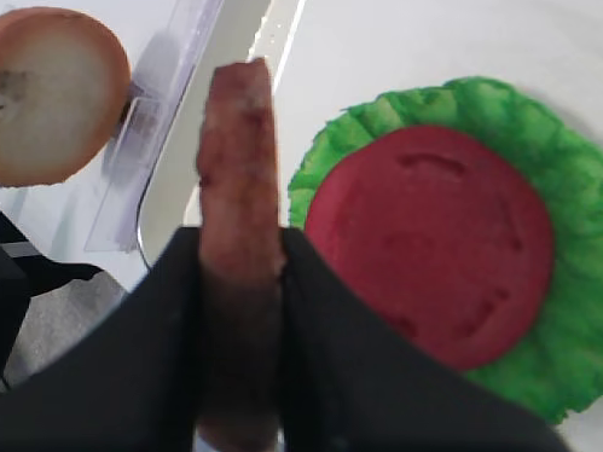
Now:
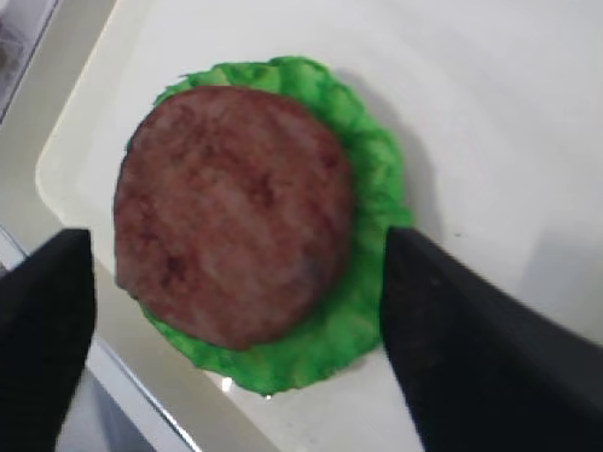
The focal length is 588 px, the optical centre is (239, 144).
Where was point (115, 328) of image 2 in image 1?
hidden
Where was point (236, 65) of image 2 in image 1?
[404, 93]
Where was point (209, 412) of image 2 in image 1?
out of view
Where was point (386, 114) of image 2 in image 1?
[578, 127]
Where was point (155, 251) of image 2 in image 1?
hidden
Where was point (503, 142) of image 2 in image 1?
out of view
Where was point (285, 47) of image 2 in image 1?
[446, 71]
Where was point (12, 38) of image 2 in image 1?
[148, 96]
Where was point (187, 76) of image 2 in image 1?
[350, 109]
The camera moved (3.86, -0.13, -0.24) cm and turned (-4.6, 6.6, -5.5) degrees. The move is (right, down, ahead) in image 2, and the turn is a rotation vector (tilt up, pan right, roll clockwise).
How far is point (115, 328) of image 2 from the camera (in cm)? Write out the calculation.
Same point in image 1: hidden, so can't triangulate
Depth by eye ≈ 26.5 cm
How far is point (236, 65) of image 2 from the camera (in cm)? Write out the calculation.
Same point in image 1: (404, 93)
Lens distortion: small
With the camera's turn undone = (404, 93) rotated by (4.6, -6.6, 5.5) degrees = (340, 60)
Parallax in x = 340 - 236 = 104 px
Pixels from centre = 340 - 239 = 101 px
Depth = (focal length * move right - pixels from centre * move ahead) / parallax = (588 * 3.86 - 101 * (-0.24)) / 104 = (2269.68 - (-24.24)) / 104 = 2293.92 / 104 = 22.1 cm
